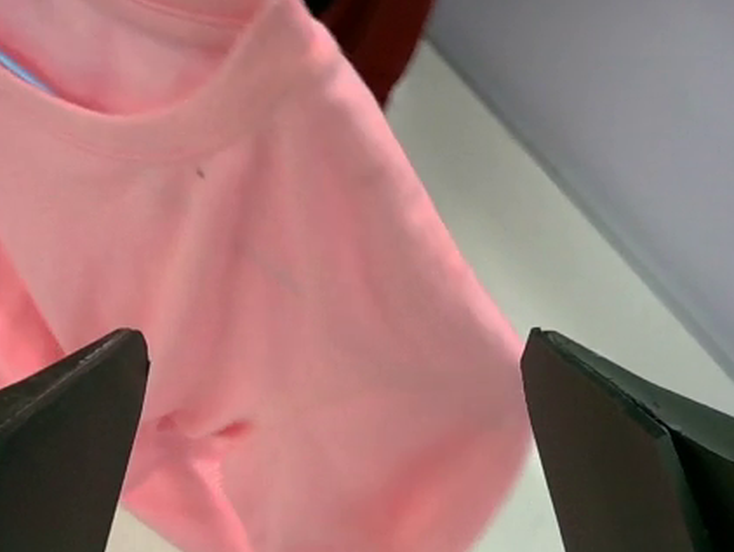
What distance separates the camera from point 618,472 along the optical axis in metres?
0.101

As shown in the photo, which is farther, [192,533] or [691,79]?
[691,79]

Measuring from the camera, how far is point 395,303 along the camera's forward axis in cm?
20.0

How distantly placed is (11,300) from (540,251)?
458mm

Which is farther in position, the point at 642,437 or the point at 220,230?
the point at 220,230

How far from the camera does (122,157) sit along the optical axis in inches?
8.56

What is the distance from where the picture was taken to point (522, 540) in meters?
0.526

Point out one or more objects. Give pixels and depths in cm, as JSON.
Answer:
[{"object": "t-shirt", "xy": [268, 216], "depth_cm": 20.5}]

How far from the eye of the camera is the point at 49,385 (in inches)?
4.12

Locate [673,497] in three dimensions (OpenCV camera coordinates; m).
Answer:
(0.037, 0.026, 0.085)

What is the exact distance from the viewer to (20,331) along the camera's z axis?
1.365 ft

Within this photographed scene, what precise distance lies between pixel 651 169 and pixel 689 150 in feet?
0.140

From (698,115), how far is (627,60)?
0.080 m

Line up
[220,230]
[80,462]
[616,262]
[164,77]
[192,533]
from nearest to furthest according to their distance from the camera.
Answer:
1. [80,462]
2. [164,77]
3. [220,230]
4. [192,533]
5. [616,262]

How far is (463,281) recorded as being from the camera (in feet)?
0.609

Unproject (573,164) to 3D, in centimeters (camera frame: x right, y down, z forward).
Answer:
(21.3, -11.6, 71.8)

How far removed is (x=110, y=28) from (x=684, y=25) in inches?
21.07

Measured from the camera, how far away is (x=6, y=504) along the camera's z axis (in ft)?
0.286
